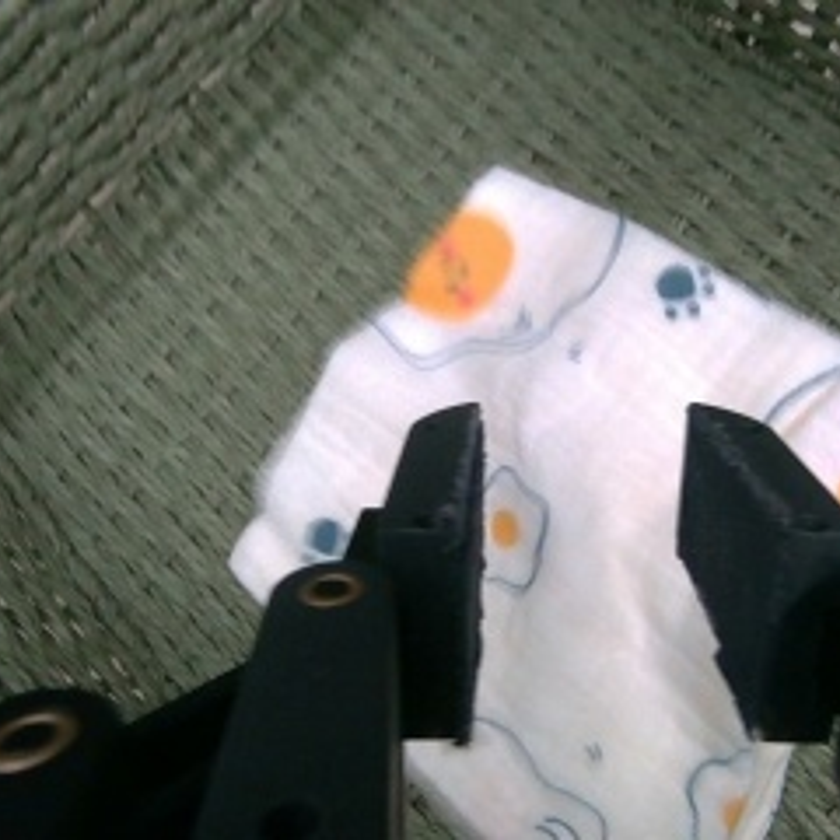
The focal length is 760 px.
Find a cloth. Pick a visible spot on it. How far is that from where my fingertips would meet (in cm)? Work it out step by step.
Where the fingertips would meet: pixel (582, 470), depth ≈ 11.4 cm
Cloth: pixel (561, 323), depth ≈ 20.6 cm
Forward = object depth - fingertip depth = 20.6 - 11.4 = 9.2 cm
Right of the fingertips ≈ 0.2 cm
Down from the fingertips ≈ -3.4 cm
Distance = √(forward² + right² + down²) = √(9.2² + 0.2² + (-3.4)²) = 9.8 cm
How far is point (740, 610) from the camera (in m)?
0.083
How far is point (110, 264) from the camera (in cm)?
26.6
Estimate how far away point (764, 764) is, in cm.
17.5
